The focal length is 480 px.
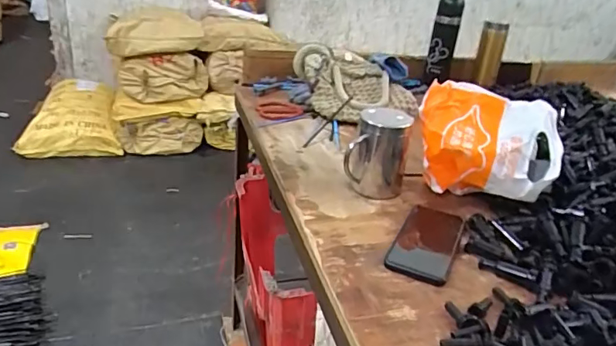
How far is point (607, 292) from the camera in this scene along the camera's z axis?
0.529m

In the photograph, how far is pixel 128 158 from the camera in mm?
2244

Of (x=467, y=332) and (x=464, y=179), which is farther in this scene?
(x=464, y=179)

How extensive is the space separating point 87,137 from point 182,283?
3.381ft

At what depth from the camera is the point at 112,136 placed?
7.324ft

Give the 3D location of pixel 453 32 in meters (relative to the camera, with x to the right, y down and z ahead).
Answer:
(0.346, -0.333, 1.148)

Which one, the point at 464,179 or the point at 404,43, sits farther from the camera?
the point at 404,43

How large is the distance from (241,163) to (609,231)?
770 mm

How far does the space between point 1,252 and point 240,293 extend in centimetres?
84.5

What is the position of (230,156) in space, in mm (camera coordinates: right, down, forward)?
(-367, -79, 2290)

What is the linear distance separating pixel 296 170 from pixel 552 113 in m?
0.386

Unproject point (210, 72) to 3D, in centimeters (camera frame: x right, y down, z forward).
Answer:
(-45.9, -47.4, 227.4)

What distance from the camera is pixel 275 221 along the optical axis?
1.278m

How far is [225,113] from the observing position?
2.280 metres

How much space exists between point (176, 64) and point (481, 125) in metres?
1.753

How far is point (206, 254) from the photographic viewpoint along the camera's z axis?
5.469ft

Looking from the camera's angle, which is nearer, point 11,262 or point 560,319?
point 560,319

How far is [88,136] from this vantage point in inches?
86.86

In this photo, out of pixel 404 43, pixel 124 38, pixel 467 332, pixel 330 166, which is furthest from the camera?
pixel 404 43

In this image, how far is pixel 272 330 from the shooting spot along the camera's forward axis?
3.216ft

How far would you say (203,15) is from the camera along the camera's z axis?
2655 millimetres

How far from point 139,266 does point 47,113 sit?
1106mm

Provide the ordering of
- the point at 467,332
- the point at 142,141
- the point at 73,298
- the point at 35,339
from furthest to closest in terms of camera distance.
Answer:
the point at 142,141
the point at 73,298
the point at 35,339
the point at 467,332
